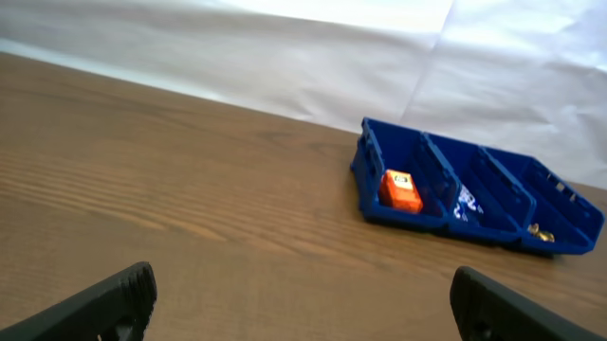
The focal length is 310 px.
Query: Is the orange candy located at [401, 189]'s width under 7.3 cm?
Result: yes
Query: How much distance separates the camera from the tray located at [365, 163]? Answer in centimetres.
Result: Close to 42.5 cm.
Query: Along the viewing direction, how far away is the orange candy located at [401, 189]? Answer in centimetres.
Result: Approximately 39.1 cm.
